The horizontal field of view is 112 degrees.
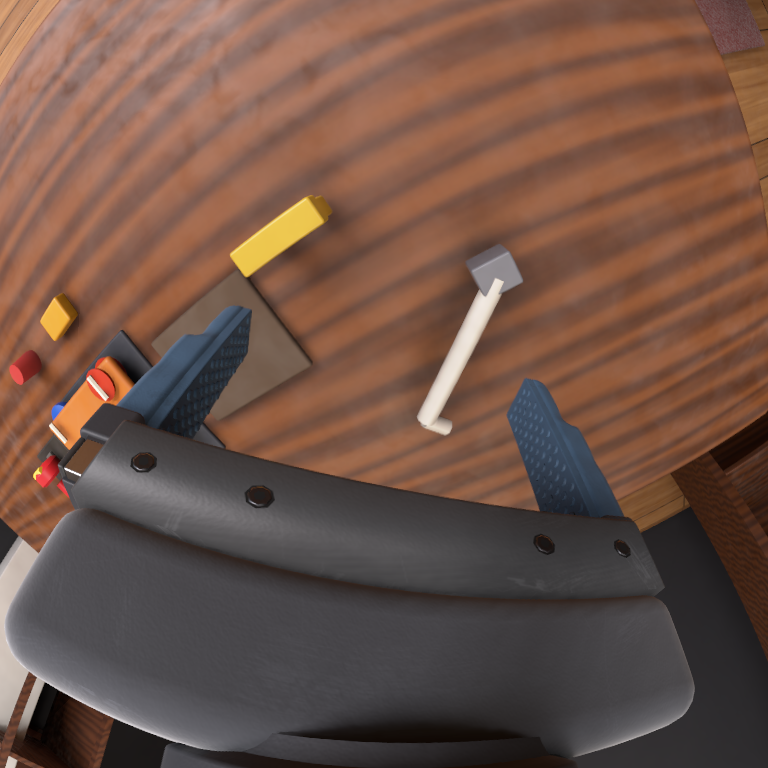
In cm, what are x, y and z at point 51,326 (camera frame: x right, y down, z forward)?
(-33.5, -5.8, 29.1)

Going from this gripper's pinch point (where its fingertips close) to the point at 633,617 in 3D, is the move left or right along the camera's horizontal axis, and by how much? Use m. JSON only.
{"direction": "right", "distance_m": 0.042}

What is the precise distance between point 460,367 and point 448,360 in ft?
0.033

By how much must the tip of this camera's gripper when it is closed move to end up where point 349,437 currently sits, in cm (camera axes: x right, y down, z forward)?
(-3.4, 5.8, 21.3)

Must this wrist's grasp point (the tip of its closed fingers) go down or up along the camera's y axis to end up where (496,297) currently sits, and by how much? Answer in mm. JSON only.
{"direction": "up", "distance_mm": 51}

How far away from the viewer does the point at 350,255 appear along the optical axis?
276 millimetres

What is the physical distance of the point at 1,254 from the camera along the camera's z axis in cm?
26.2

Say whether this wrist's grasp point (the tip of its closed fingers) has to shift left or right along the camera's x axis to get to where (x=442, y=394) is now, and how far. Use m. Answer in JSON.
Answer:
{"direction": "right", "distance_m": 0.043}

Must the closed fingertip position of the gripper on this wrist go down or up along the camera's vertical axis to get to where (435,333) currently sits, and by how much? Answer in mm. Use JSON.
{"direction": "up", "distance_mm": 32}

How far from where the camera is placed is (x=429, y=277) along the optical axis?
28.3cm

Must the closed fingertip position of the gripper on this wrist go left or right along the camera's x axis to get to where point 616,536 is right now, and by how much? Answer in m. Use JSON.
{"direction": "right", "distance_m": 0.048}

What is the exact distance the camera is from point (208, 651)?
0.035 meters

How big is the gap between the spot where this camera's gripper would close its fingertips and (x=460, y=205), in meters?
0.164

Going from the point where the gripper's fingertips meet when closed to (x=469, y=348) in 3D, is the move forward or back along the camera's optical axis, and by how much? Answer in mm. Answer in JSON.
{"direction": "forward", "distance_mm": 121}

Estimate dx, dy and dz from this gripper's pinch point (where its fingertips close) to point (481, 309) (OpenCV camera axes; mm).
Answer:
(65, -43, 105)

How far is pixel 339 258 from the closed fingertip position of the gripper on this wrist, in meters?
0.155

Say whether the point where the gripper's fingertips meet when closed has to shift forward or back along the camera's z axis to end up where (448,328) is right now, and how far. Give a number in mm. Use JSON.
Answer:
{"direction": "forward", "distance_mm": 152}

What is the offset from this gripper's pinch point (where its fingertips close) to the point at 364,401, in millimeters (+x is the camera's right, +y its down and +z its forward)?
(-19, 23, 191)

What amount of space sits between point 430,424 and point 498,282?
125mm
